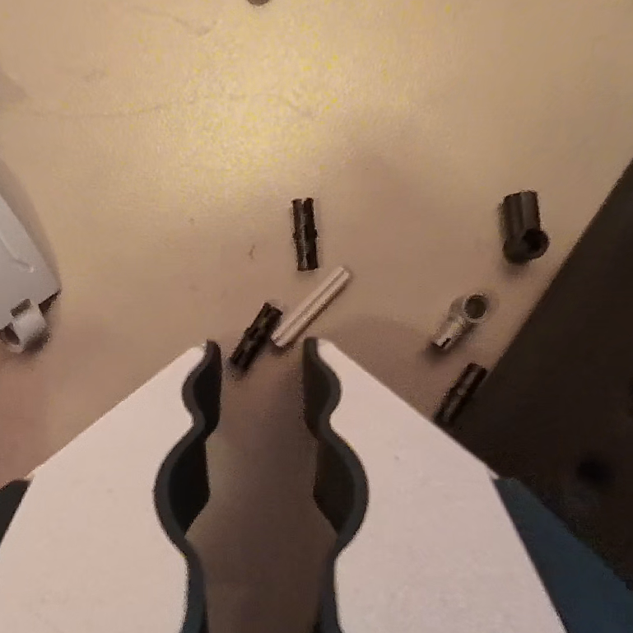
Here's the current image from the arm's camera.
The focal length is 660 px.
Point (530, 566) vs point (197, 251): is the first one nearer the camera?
Yes.
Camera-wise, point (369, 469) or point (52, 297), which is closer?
Point (369, 469).
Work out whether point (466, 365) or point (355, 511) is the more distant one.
Point (466, 365).
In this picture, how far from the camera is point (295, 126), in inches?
6.4 in.
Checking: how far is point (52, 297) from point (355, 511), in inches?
3.7 in.
